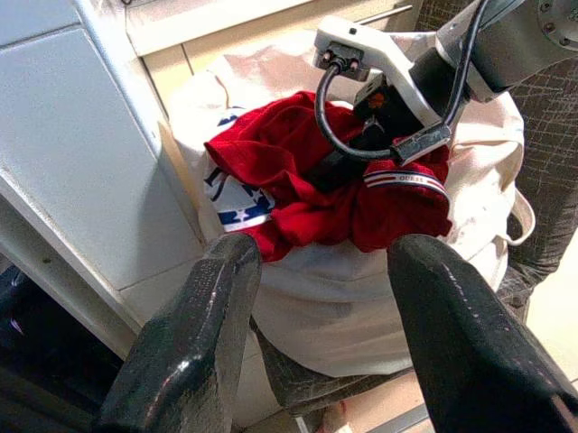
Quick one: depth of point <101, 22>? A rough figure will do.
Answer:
Point <101, 22> has a depth from the camera of 11 inches.
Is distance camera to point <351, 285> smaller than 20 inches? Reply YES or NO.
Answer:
YES
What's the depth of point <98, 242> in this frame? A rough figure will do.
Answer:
The depth at point <98, 242> is 16 inches.
